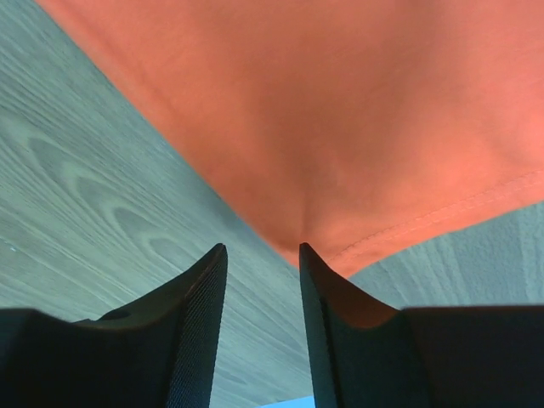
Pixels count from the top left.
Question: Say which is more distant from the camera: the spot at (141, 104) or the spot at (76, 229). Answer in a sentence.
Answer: Comparing the spot at (76, 229) and the spot at (141, 104), the more distant object is the spot at (76, 229).

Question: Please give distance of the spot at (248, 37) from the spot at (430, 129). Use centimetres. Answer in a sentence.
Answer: As the crow flies, the spot at (248, 37) to the spot at (430, 129) is 7.3 cm.

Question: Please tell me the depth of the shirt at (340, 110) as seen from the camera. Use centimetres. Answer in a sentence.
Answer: The distance from the camera to the shirt at (340, 110) is 11.8 cm.

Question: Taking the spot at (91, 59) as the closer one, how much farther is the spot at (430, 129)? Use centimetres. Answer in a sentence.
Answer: The depth gap between the spot at (91, 59) and the farther spot at (430, 129) is 2.1 cm.

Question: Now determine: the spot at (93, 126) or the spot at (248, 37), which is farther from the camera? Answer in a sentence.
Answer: Of the spot at (93, 126) and the spot at (248, 37), the one sitting further away is the spot at (93, 126).

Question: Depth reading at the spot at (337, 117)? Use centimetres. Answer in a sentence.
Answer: The camera sees the spot at (337, 117) at a depth of 12.0 cm.

